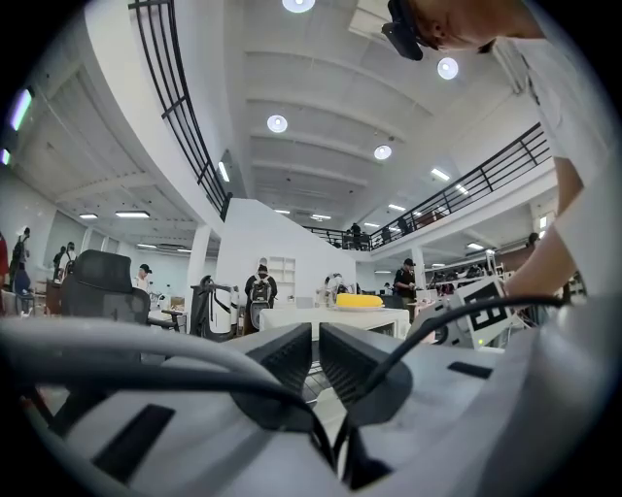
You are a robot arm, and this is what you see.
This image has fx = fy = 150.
[request] From where this photo was taken, how far away is the spot at (380, 157)?
[reply] About 3.84 meters
[request] Estimate the distance from the camera to the spot at (289, 248).
[reply] About 4.02 meters
[request] Verify: the spot at (181, 215) has smaller depth from the camera than the spot at (425, 218). Reply YES or NO.
[reply] YES
